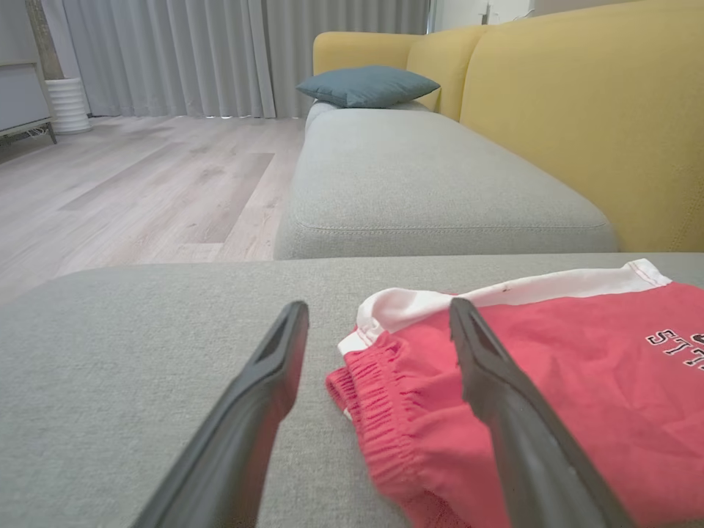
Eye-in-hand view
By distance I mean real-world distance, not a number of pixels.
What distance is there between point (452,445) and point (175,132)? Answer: about 125.6 inches
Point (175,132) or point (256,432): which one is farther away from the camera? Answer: point (175,132)
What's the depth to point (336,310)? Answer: about 11.0 inches
